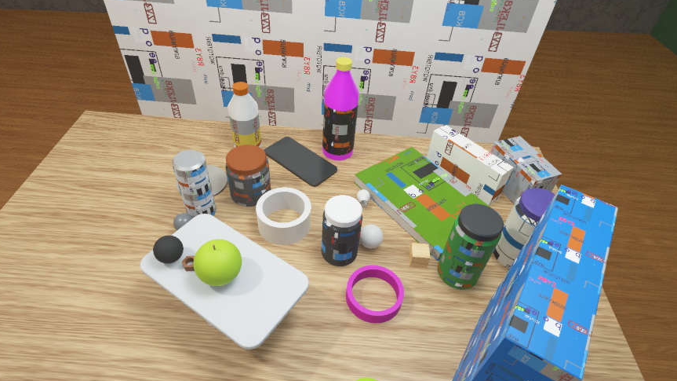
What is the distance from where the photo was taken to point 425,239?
2.418 ft

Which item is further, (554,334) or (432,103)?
(432,103)

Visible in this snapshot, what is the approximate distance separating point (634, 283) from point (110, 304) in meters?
1.744

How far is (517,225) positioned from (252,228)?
1.498 feet

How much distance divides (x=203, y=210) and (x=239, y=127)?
0.656 feet

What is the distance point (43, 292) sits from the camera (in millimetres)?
647

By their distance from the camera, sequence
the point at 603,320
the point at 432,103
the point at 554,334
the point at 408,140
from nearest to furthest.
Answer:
the point at 554,334 → the point at 603,320 → the point at 408,140 → the point at 432,103

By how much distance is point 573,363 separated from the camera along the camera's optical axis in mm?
307

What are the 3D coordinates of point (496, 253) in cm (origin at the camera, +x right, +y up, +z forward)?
(28.1, -11.1, 73.1)

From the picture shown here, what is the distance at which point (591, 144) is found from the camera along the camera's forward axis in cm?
216.7

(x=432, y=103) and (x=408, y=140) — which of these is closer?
(x=408, y=140)

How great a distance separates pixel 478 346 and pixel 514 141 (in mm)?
528

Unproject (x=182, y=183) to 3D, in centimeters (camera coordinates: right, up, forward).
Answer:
(-26.2, 1.2, 69.3)

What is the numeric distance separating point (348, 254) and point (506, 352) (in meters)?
0.377

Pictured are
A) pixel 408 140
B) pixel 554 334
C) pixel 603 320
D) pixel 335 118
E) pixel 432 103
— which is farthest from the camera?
pixel 432 103

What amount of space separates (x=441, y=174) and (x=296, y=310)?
16.42 inches

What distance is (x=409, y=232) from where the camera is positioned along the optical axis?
2.536 feet

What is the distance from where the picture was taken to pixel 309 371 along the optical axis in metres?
0.585

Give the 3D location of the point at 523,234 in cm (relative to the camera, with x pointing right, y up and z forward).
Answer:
(29.8, -7.1, 66.3)

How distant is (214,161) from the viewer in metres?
0.884

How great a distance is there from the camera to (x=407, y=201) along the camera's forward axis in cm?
80.1

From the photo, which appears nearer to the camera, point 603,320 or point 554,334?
point 554,334

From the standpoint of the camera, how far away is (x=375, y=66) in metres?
1.127
